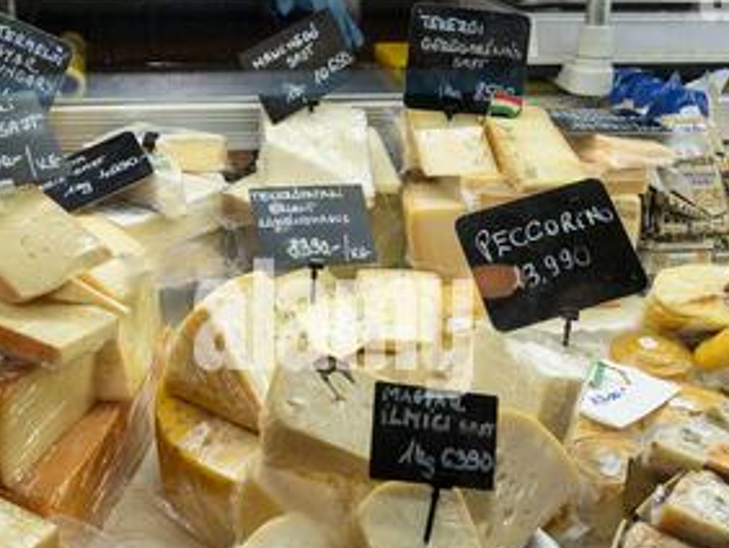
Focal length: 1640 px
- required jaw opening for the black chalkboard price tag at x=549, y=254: 10.4 centimeters.
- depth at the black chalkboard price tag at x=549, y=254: 105.5 centimeters.
